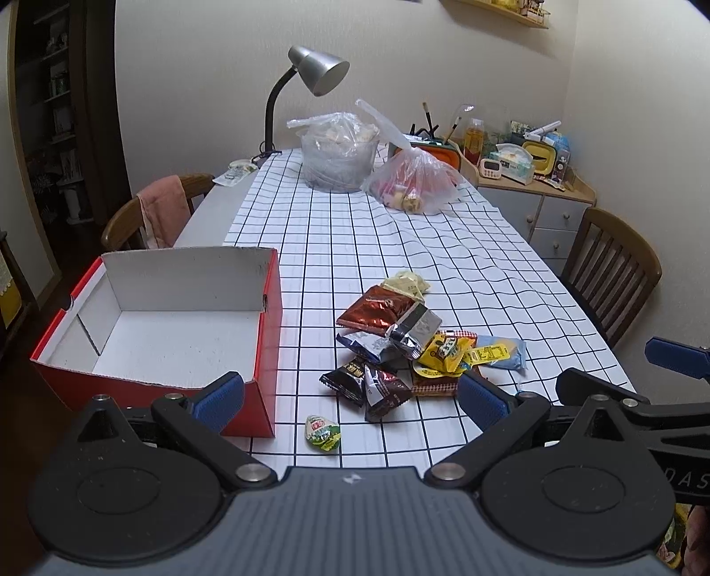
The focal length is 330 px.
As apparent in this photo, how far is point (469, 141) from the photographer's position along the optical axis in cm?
99.3

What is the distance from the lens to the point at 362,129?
0.796 m

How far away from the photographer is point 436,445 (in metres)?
0.328

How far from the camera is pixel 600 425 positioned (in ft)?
0.217

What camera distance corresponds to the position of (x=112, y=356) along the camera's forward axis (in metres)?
0.376

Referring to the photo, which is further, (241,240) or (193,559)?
(241,240)

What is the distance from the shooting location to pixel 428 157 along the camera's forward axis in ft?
2.341

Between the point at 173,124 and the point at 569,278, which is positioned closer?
the point at 173,124

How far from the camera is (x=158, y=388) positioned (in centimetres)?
24.2

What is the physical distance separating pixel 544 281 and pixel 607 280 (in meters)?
0.714

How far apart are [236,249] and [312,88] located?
2.040 ft

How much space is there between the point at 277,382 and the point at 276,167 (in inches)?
29.48

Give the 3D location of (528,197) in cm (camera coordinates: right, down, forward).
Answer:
(61.4, -34.0, 100.0)

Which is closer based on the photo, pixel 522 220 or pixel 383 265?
pixel 383 265

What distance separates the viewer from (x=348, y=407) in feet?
1.192

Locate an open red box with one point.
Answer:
(266, 346)

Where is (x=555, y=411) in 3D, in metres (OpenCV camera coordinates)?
(0.062, 0.035, 0.082)

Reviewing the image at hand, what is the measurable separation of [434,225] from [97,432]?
74.8cm
